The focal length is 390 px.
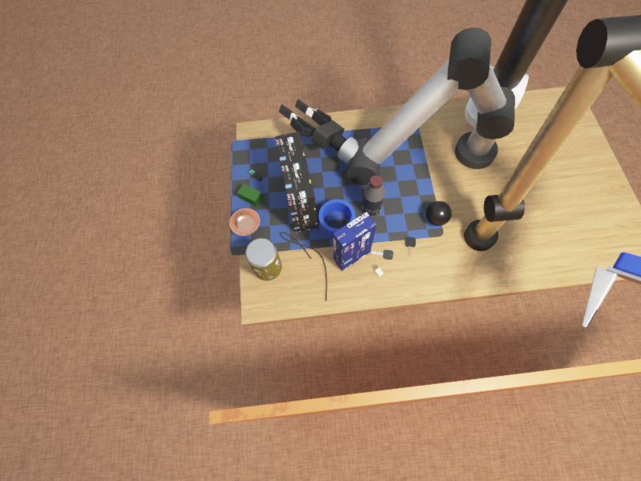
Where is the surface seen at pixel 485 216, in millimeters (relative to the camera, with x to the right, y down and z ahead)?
(379, -56, 884)

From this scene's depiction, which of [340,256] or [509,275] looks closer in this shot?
[340,256]

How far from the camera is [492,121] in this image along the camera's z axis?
937 mm

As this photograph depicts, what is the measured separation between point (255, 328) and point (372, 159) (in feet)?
3.261

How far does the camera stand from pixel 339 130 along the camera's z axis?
1.072 meters

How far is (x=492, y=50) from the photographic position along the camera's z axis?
91.39 inches

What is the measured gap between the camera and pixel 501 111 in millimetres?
920

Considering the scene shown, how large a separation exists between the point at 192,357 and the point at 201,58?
5.846ft

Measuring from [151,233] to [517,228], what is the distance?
1609mm

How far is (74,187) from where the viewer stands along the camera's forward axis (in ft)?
6.625

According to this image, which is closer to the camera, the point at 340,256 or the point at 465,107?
the point at 340,256

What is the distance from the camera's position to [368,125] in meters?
1.179

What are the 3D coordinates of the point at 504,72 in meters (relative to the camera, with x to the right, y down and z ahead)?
(0.471, -0.430, 0.989)

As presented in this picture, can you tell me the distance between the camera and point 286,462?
1476 millimetres

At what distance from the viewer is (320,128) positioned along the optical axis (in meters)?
1.040

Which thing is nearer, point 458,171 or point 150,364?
point 458,171

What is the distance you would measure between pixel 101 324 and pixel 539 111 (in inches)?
74.46

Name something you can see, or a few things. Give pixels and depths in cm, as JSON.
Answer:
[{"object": "ball", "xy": [438, 213], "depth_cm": 97.8}, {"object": "bowl", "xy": [244, 221], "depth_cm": 105.3}, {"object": "box", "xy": [297, 181], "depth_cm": 90.9}]
